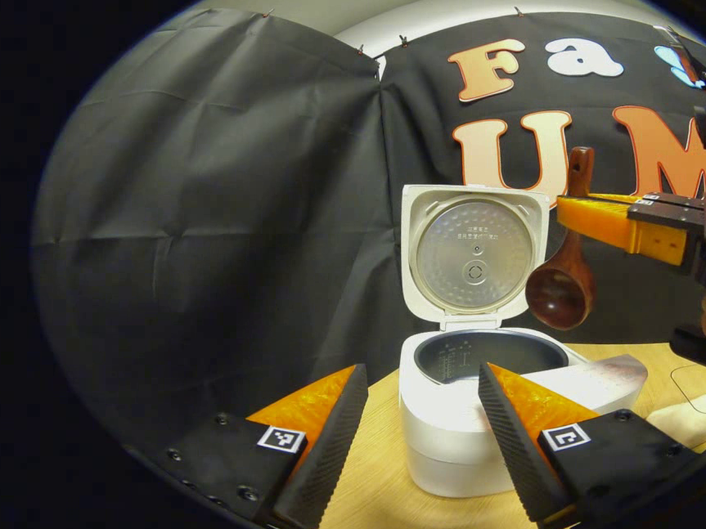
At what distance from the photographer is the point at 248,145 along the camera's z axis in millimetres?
551

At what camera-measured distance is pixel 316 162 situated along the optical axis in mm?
684

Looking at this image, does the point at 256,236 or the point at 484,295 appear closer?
the point at 484,295

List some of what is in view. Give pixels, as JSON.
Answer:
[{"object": "rice cooker", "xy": [461, 417]}, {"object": "table", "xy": [379, 499]}, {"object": "wooden spoon", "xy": [561, 290]}]

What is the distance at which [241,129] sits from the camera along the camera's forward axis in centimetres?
53.7

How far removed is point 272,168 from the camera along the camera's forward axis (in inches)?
23.47

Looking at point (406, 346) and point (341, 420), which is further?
point (406, 346)

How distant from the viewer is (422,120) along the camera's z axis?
2.417 ft

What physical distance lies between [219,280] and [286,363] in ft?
0.948

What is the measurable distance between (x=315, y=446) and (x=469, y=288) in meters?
0.379

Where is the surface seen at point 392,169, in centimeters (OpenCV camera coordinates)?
(12.0, -36.4, 82.5)

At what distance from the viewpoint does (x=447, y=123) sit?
65.9cm

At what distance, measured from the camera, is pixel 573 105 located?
0.342m

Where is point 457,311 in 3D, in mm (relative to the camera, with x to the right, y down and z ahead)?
(168, 88, 396)

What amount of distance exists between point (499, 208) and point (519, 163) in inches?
11.90

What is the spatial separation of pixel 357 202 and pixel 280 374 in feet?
1.942

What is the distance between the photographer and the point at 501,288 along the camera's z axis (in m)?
0.382

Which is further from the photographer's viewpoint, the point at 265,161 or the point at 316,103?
the point at 316,103
